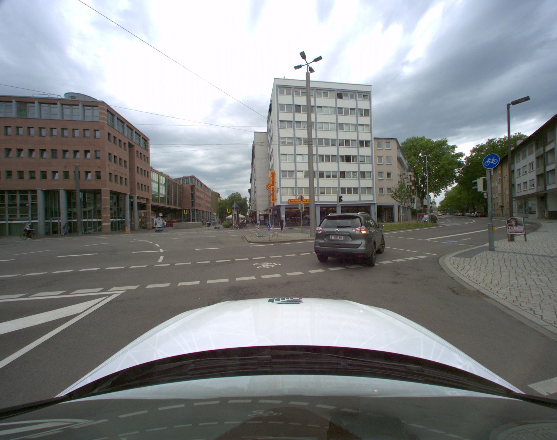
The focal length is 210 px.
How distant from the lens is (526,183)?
121ft

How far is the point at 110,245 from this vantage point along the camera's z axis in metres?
13.7

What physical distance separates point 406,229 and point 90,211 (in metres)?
44.9

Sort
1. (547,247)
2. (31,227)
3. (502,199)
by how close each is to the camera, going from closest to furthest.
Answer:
(547,247) → (31,227) → (502,199)

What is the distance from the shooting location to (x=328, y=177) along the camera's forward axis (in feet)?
119

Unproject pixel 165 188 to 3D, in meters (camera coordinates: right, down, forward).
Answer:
(-39.10, -9.81, 69.65)

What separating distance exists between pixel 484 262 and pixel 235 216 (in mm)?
36962

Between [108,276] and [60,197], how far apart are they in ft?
125

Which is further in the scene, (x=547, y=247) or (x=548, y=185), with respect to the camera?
(x=548, y=185)

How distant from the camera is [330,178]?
36368 mm

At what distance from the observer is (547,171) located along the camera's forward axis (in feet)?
97.5

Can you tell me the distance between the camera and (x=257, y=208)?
159 feet

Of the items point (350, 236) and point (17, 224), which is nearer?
point (350, 236)

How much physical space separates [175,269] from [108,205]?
3532 centimetres

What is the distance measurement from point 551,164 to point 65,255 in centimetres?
5140

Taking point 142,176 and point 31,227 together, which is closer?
point 31,227

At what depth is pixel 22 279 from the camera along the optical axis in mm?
5687

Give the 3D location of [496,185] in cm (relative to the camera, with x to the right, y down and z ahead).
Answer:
(5433, -840, 5284)

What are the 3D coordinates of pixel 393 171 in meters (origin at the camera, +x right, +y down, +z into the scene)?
(20.57, -8.68, 38.67)

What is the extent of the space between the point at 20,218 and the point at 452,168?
99.9m

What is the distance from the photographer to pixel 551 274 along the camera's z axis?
4.97 metres

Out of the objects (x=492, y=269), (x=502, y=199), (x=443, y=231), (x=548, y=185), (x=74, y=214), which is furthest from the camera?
(x=502, y=199)

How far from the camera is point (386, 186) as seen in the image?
38.5 meters
